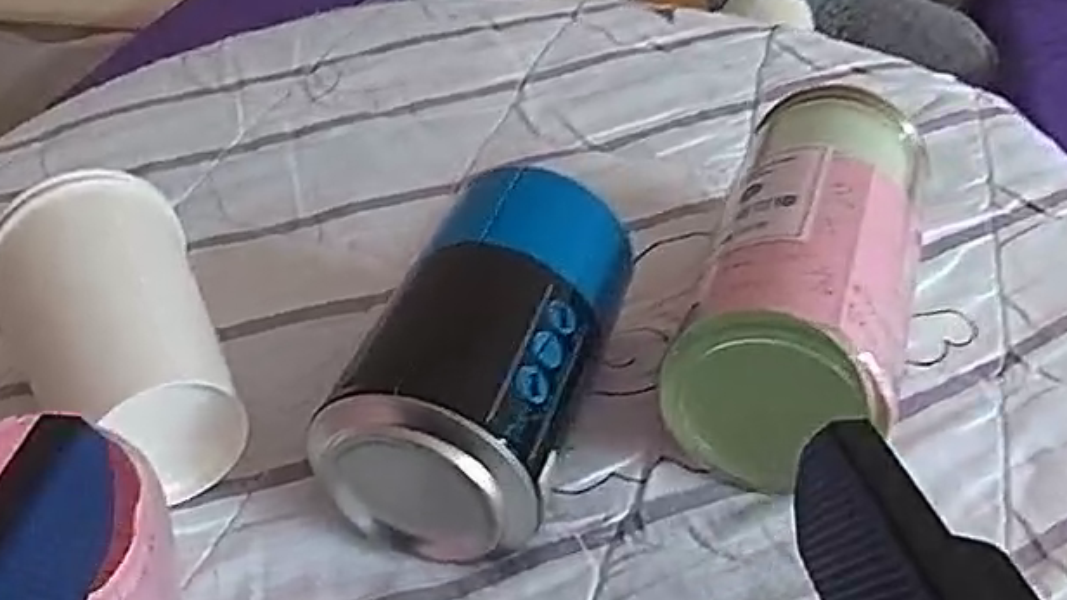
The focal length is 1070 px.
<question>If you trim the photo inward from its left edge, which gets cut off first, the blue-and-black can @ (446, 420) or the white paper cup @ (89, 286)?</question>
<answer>The white paper cup.</answer>
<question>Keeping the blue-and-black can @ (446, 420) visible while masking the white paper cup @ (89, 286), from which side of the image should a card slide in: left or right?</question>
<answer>Left.</answer>
